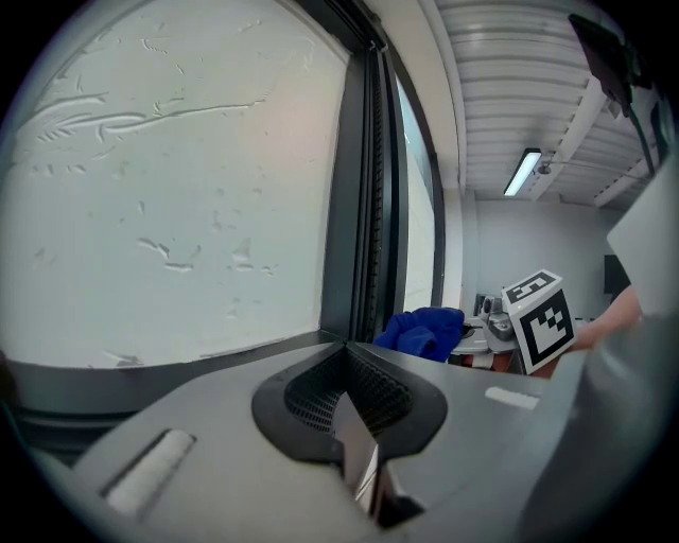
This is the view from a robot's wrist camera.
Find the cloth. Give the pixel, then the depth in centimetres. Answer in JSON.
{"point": [425, 330], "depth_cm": 14.8}
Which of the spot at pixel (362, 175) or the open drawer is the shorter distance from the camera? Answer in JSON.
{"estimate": null}
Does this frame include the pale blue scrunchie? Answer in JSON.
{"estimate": false}
